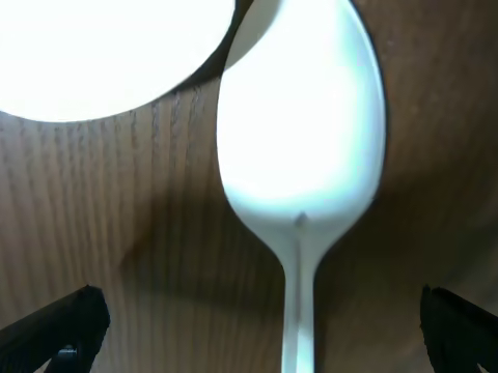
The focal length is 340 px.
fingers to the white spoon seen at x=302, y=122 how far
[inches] about 2.1 inches
